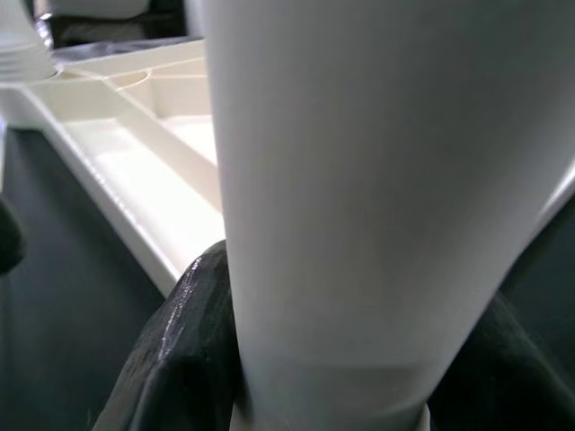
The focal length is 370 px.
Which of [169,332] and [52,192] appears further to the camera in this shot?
[52,192]

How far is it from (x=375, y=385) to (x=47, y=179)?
0.804ft

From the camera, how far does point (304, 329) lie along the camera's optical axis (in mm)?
54

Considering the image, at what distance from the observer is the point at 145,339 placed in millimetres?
59

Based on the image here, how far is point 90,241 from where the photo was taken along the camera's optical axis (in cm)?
18.3

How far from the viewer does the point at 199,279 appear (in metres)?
0.066

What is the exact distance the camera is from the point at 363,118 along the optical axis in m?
0.047

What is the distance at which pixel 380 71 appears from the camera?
0.142 ft

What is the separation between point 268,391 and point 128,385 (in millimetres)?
22

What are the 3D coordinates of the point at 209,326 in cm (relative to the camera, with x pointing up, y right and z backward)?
(-1.8, -1.2, -5.8)

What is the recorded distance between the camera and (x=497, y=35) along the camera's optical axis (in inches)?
1.55

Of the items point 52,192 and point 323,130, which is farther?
point 52,192

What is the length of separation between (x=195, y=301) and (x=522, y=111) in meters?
0.055

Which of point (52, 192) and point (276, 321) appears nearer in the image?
point (276, 321)

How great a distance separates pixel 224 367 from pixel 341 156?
3.8 cm

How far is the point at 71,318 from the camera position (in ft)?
0.483

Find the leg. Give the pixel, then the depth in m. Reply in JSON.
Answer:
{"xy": [378, 179], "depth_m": 0.050}

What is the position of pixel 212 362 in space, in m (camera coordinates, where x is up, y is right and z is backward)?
(-0.023, -0.011, -0.056)
